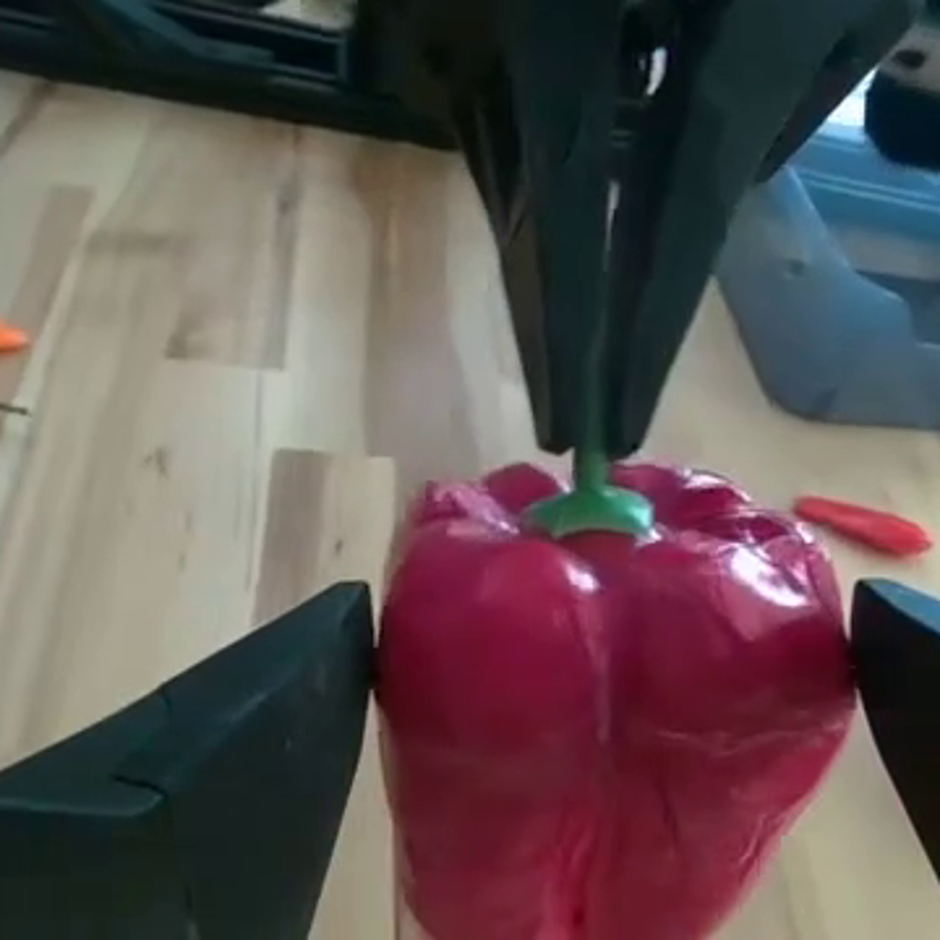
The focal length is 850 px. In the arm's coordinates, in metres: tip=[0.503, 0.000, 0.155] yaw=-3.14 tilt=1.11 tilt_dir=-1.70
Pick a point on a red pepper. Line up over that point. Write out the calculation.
Red pepper: pixel (620, 680)
Spot straight below the gripper: (626, 618)
Error right in the image ~ -0.003 m
Error up in the image ~ -0.011 m
Image right, in the arm's axes = (cos(yaw), sin(yaw)) = (cos(-3.14), sin(-3.14)) = (-1.000, -0.002)
Image up, in the arm's axes = (-sin(yaw), cos(yaw)) = (0.002, -1.000)
Move = error right * image right + error up * image up = -0.003 * (-1.000, -0.002) + (-0.011) * (0.002, -1.000) = (0.003, 0.011) m
New position = tip + move = (0.503, 0.000) + (0.003, 0.011) = (0.506, 0.011) m
Distance to move = sqrt(0.003**2 + 0.011**2) = 0.011 m
Lined up already (within 0.02 m)? 0.011 < 0.02, so yes
